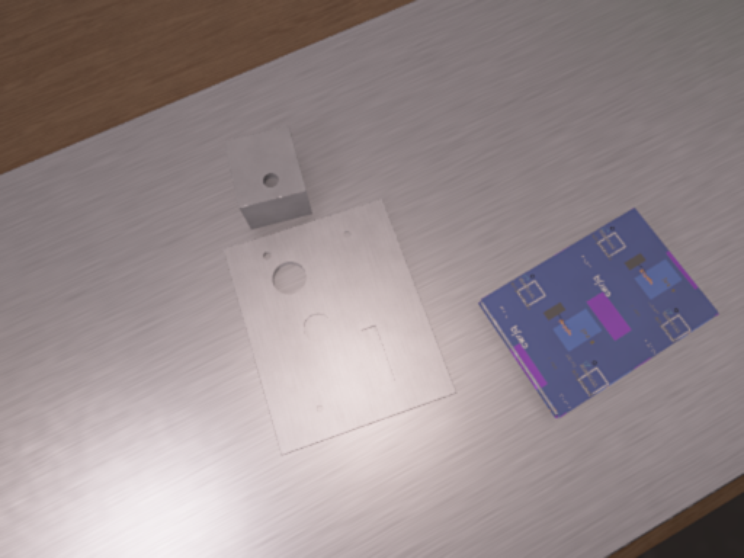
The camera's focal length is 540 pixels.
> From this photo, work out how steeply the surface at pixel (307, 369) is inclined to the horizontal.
0°
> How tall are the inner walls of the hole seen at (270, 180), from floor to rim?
1 centimeter
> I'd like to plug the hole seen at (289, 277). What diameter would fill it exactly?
3 centimeters
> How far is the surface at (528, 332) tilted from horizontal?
0°
